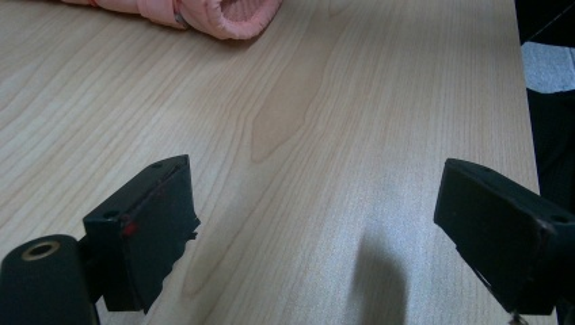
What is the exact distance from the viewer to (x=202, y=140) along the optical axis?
0.13 m

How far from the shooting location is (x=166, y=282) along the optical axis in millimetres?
100

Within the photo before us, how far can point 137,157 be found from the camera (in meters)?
0.13

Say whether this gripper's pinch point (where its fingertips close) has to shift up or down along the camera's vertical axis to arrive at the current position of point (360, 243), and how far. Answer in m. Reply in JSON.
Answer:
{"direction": "down", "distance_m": 0.024}

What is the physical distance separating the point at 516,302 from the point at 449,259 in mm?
51

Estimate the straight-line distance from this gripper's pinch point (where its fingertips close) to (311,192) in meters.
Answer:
0.01

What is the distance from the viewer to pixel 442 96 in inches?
6.49

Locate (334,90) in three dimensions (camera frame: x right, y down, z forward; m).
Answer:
(0.025, -0.040, 0.160)

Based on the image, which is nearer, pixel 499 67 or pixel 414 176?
pixel 414 176

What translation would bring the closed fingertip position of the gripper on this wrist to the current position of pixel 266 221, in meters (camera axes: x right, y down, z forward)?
(-0.018, 0.016, 0.002)

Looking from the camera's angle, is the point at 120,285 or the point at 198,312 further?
the point at 198,312

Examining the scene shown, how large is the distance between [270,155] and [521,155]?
4.94 inches

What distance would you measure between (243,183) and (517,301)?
0.09 m

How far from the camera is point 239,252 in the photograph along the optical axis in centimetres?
10.8

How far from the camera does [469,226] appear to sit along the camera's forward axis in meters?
0.08

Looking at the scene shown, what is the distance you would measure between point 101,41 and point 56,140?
0.07 metres

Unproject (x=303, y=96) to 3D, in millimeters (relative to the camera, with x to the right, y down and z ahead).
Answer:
(8, -35, 155)

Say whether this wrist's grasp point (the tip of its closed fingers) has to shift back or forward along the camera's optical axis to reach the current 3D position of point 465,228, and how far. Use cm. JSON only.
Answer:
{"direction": "back", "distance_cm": 3.2}

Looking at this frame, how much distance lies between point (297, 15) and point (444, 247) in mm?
164

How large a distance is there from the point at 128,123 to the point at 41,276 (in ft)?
0.32

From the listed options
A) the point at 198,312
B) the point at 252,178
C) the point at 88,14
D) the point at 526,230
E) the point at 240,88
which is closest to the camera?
the point at 526,230

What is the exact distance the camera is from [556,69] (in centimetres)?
114.9

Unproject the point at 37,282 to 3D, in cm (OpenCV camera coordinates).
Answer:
(-4.4, 2.1, 5.1)

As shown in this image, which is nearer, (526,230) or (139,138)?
(526,230)

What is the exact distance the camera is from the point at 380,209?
12.3cm

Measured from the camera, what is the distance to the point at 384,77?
0.17 metres

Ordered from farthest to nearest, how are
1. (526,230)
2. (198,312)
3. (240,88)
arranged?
(240,88) > (198,312) > (526,230)
